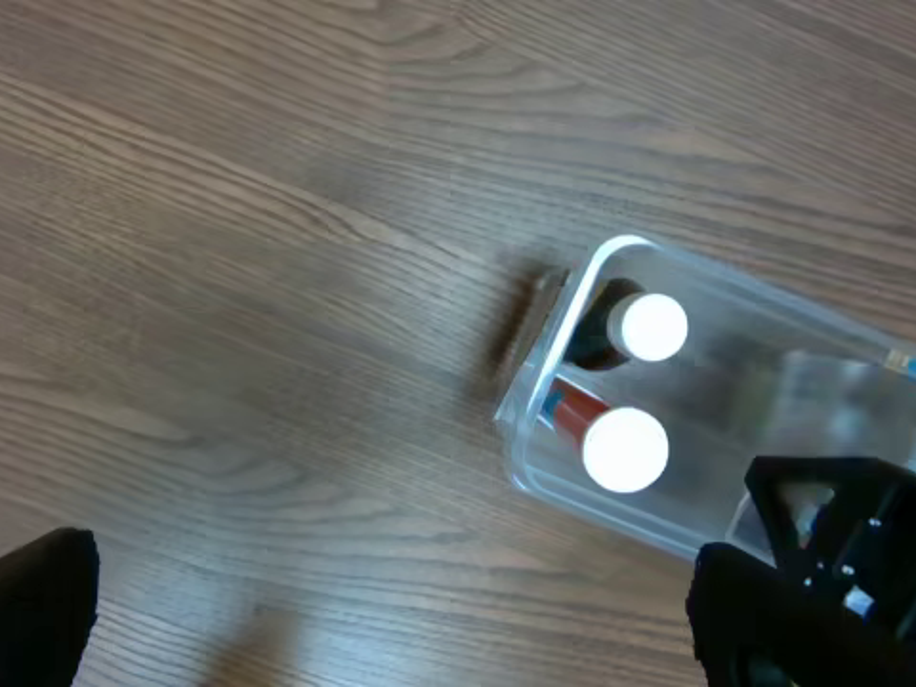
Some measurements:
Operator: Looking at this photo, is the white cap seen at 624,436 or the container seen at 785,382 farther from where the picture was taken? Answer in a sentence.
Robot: In this photo, of the white cap seen at 624,436 and the container seen at 785,382, the more distant one is the container.
